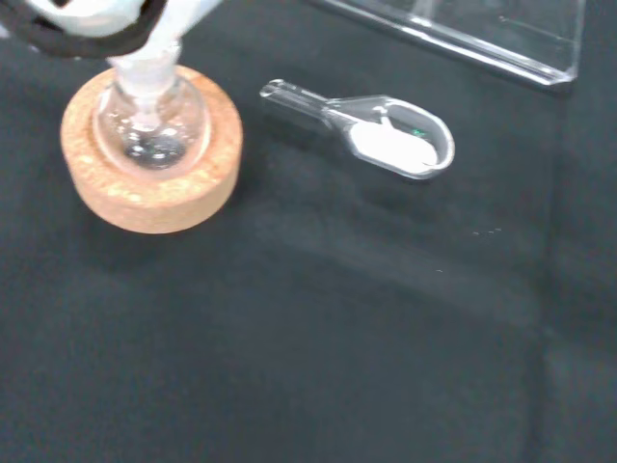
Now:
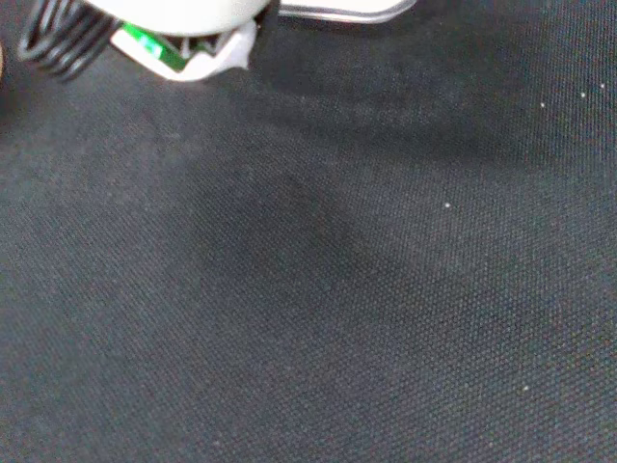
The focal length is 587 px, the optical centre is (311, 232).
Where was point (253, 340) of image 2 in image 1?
[367, 313]
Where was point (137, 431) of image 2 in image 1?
[328, 341]
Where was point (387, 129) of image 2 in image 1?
[416, 230]
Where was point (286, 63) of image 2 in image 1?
[373, 187]
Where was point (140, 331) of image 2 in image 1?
[324, 303]
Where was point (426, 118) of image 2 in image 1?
[431, 228]
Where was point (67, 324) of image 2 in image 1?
[294, 296]
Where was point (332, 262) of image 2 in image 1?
[395, 286]
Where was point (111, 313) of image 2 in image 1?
[311, 294]
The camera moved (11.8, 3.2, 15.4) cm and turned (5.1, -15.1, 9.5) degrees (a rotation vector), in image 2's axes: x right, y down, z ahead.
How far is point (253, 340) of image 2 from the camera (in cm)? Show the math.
In image 1: (367, 313)
Lens distortion: small
With the camera's turn undone = (367, 313) rotated by (-5.1, 15.1, -9.5) degrees = (551, 350)
Parallax in x = 551 - 253 = 298 px
Pixels from centre = 551 - 311 = 240 px
Depth = (focal length * move right - pixels from centre * move ahead) / parallax = (587 * 11.8 - 240 * 15.4) / 298 = (6926.6 - 3696) / 298 = 3230.6 / 298 = 10.8 cm
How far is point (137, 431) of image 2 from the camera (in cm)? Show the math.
In image 1: (328, 341)
Lens distortion: small
With the camera's turn undone = (328, 341) rotated by (-5.1, 15.1, -9.5) degrees = (513, 385)
Parallax in x = 513 - 137 = 376 px
Pixels from centre = 513 - 311 = 202 px
Depth = (focal length * move right - pixels from centre * move ahead) / parallax = (587 * 11.8 - 202 * 15.4) / 376 = (6926.6 - 3110.8) / 376 = 3815.8 / 376 = 10.1 cm
